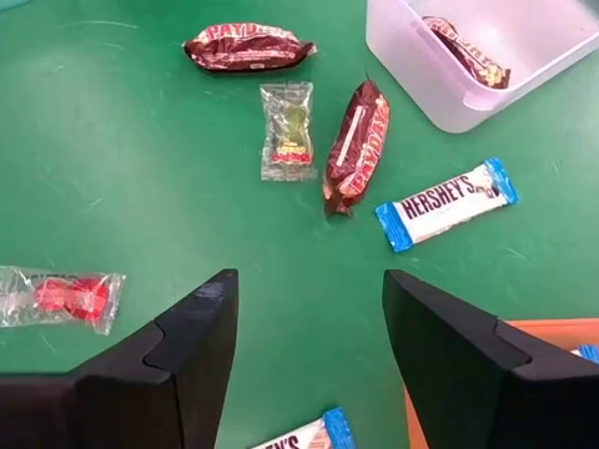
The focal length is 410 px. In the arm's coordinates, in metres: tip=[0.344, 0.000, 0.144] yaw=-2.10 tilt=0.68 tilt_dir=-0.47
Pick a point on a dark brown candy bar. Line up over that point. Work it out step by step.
Dark brown candy bar: at (236, 48)
Spot straight below the gripper: (310, 328)
Gap right in the image ≈ -0.049 m
Gap up in the image ≈ 0.189 m
Image right, in the arm's axes = (cos(yaw), sin(yaw)) = (cos(-2.10), sin(-2.10)) = (-0.505, -0.863)
Image up, in the arm's axes = (-sin(yaw), cos(yaw)) = (0.863, -0.505)
Move = gap right × image right + gap up × image up = -0.049 × (-0.505, -0.863) + 0.189 × (0.863, -0.505) = (0.188, -0.053) m
Goal = tip + move = (0.344, 0.000) + (0.188, -0.053) = (0.532, -0.053) m
Distance to move = √(0.188² + (-0.053)²) = 0.195 m
Lined up before the move (within 0.02 m)? 0.195 ≥ 0.02, so no
